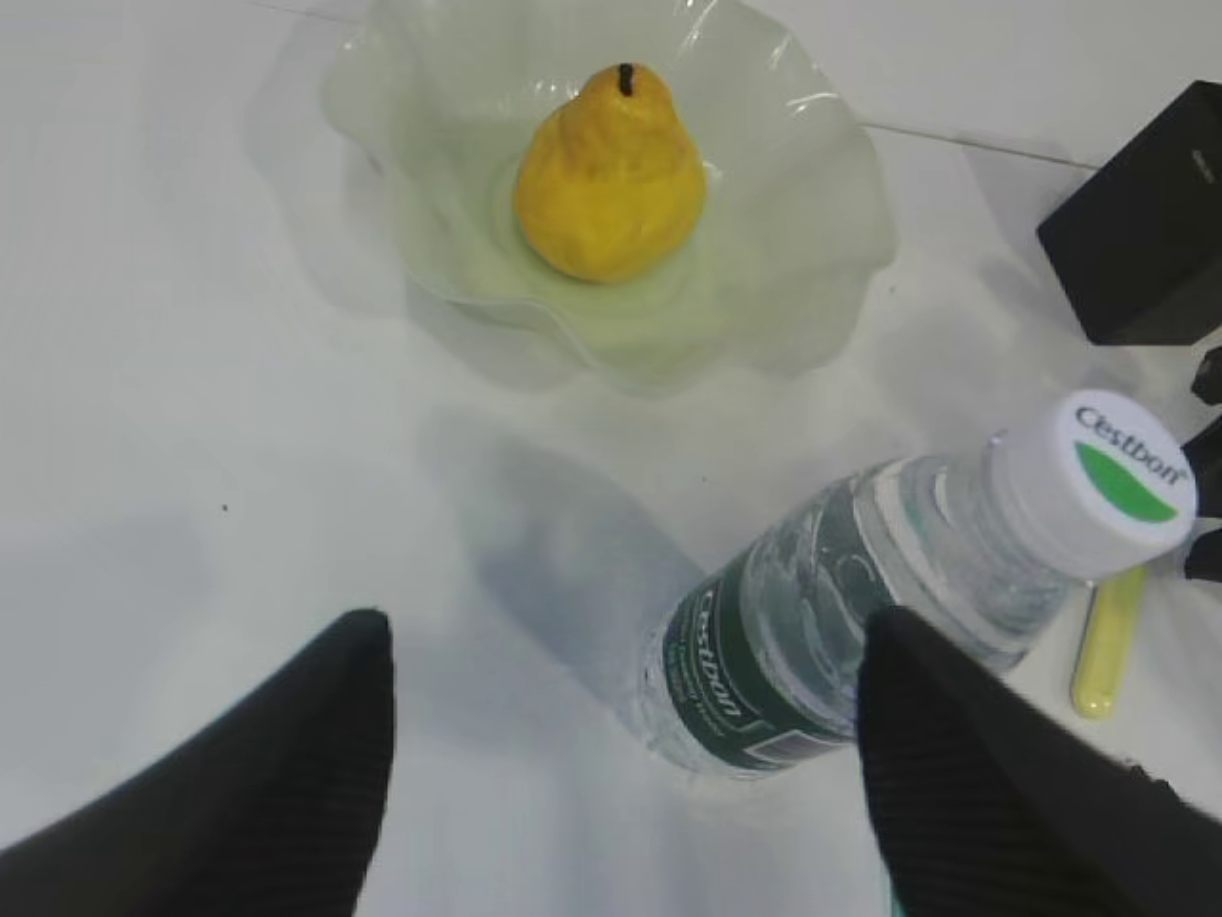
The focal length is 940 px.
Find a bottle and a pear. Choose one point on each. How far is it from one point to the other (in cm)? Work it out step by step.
Bottle: at (898, 574), depth: about 19.7 cm
Pear: at (608, 178), depth: about 32.9 cm
Offset across the image: about 13.3 cm
Depth offset = 32.9 - 19.7 = 13.2 cm
Straight-line distance = sqrt(offset across the image^2 + depth offset^2) = sqrt(13.3^2 + 13.2^2) = 18.7 cm
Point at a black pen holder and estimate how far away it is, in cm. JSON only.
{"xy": [1158, 241], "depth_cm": 43.1}
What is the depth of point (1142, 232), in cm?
43.8
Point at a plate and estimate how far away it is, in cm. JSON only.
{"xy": [820, 230], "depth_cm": 39.6}
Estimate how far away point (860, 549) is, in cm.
20.5
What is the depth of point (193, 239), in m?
0.331
